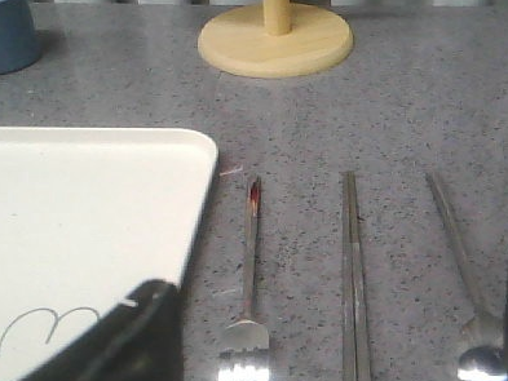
> After a 90-degree clockwise rotation of the image, is the spoon seen at (484, 377) positioned above or below the fork seen at (244, 339)?
below
> From the viewpoint of someone looking back toward the camera, is the fork seen at (244, 339) left of the spoon seen at (484, 377)?
no
> To blur out the part of the tray seen at (49, 222) for privacy, which half of the image should I blur, right or left?
left
> Which side edge, right or left, could the tray seen at (49, 222) reach only after the longer sideways trip?
right
